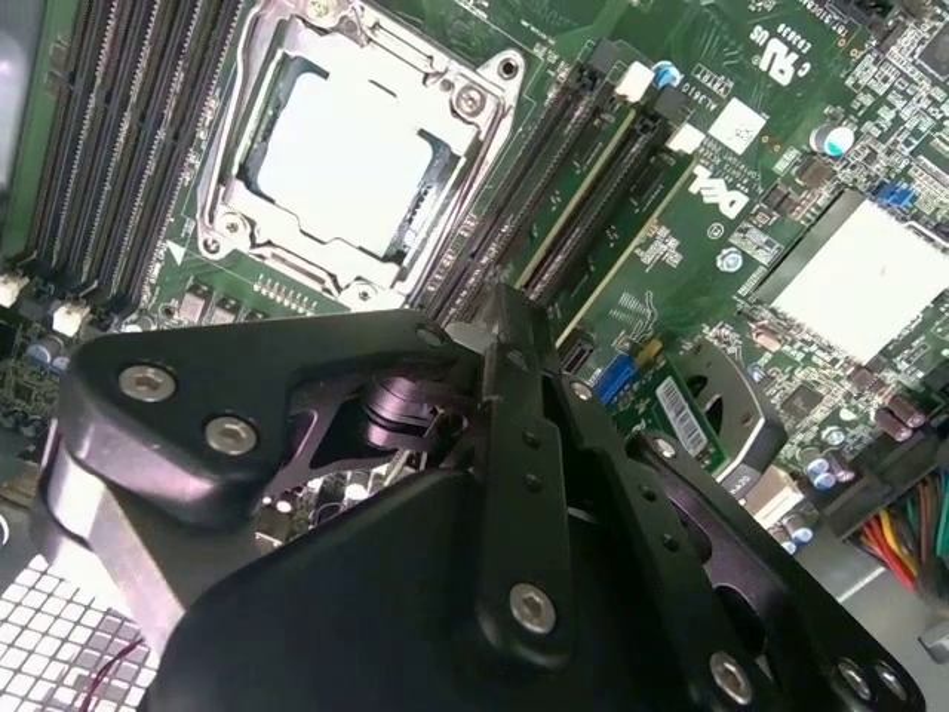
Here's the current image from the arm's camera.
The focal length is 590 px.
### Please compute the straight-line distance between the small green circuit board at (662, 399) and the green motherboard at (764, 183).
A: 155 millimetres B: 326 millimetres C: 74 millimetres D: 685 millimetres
C

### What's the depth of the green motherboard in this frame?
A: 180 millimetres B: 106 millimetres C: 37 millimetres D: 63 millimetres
A

